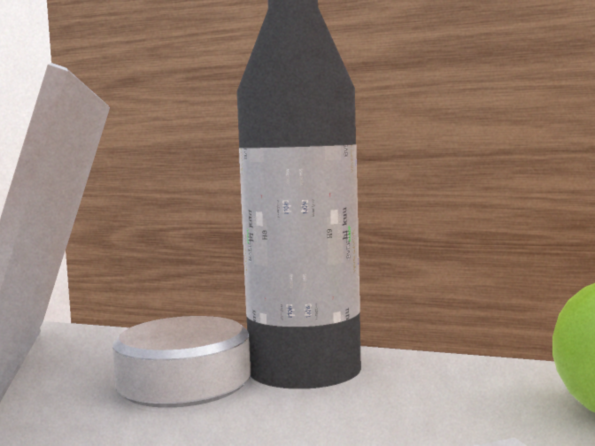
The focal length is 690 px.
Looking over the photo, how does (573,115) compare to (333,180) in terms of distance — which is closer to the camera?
(333,180)

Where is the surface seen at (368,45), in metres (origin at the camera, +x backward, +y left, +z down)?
(-0.810, -0.084, -0.209)

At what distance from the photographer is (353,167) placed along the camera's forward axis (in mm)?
436

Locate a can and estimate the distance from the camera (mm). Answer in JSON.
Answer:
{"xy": [181, 361], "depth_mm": 402}

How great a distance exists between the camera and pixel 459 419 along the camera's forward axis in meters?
0.376

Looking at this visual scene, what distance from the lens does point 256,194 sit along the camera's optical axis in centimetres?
42.6

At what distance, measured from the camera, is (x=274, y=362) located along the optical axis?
43.4 centimetres

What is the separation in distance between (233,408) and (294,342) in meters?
0.054

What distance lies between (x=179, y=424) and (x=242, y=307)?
53.2 cm

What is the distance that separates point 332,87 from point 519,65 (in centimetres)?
41.3

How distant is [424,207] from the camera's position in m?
0.809

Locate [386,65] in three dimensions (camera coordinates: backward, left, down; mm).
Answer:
(-805, -104, -184)

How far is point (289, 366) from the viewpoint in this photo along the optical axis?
0.430 metres

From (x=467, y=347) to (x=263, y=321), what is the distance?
1.461 ft

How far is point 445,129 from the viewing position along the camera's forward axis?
78.9 cm

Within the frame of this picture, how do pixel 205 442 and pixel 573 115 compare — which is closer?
pixel 205 442

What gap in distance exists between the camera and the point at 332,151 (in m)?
0.418
